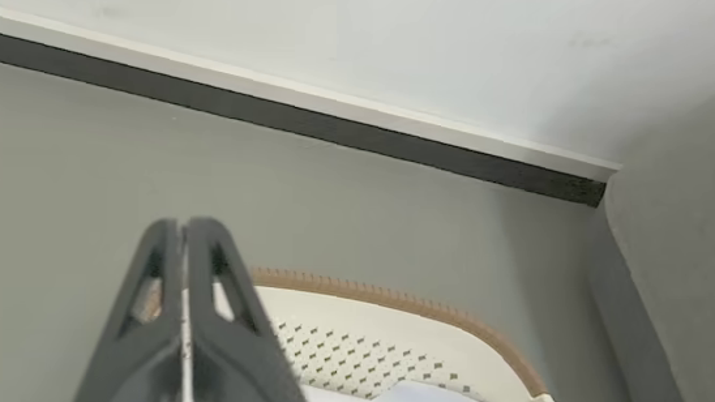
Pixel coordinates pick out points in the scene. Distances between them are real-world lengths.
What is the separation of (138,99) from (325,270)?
0.288m

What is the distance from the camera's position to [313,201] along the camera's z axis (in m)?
0.728

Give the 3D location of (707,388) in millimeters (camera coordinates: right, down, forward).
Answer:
(270, 149, 598)

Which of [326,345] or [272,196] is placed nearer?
[326,345]

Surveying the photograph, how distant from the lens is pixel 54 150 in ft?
1.985

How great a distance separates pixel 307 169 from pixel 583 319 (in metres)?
0.341

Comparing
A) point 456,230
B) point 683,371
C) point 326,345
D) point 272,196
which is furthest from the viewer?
point 456,230

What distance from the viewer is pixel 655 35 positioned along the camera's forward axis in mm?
752

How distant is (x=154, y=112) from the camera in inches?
27.71

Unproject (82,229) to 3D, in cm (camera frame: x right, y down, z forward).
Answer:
(-25.5, 2.8, 56.4)

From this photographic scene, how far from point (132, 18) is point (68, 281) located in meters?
0.292

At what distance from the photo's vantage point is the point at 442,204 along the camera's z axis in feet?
2.692

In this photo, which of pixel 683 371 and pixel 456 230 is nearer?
pixel 683 371

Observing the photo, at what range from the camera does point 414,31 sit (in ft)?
2.322

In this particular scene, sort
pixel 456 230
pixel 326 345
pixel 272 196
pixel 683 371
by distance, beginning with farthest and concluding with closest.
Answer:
pixel 456 230
pixel 272 196
pixel 683 371
pixel 326 345

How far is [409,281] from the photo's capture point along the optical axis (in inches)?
27.98

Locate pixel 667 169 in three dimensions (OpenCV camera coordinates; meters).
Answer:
(0.278, -0.030, 0.689)

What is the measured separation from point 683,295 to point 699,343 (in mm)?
44

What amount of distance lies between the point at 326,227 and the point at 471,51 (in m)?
0.243

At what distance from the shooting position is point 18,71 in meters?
0.651

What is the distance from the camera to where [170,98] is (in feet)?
2.366

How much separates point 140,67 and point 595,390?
58.0 centimetres

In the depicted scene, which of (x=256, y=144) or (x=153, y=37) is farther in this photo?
(x=256, y=144)
